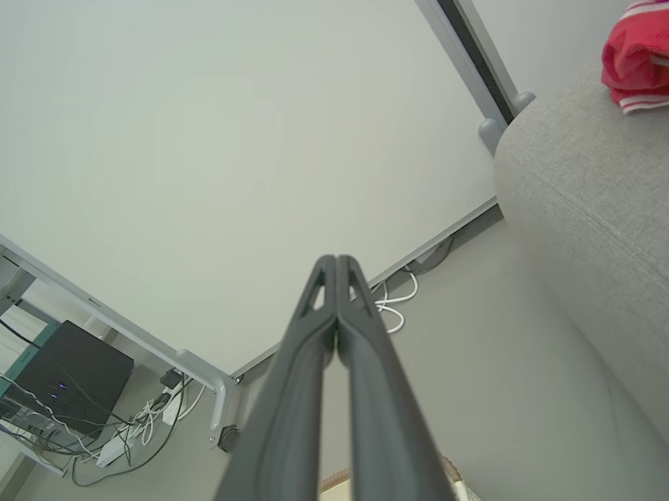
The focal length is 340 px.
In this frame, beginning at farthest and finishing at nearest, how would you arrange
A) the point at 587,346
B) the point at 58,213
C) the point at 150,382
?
1. the point at 150,382
2. the point at 58,213
3. the point at 587,346

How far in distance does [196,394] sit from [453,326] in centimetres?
101.3

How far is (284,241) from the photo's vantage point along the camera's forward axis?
780mm

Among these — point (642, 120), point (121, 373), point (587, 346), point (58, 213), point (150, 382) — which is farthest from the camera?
point (121, 373)

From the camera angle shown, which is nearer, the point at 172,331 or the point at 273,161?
the point at 273,161

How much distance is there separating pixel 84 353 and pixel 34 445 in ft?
1.563

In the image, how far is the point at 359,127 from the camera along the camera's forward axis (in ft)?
2.147

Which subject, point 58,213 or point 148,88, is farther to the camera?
point 58,213

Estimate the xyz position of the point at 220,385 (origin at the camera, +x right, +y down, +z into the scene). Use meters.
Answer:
(-0.332, 0.394, 0.989)

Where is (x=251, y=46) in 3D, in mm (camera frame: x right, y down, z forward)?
(-143, -348, 575)

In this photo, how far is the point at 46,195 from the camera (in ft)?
2.287

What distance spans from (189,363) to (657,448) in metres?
0.984

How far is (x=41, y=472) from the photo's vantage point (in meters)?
1.890

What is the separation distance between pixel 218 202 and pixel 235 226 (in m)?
0.064

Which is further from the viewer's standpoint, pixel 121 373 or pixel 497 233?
pixel 121 373

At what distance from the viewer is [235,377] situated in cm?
102.3

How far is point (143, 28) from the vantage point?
55.1 cm

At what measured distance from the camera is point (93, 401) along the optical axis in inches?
67.45

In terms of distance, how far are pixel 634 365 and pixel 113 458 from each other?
174.0cm

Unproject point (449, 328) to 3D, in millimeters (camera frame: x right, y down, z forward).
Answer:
(235, 161, 693)

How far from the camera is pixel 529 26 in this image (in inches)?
22.57

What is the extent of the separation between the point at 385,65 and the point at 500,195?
0.335 meters

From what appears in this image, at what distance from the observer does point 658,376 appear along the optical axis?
8.09 inches
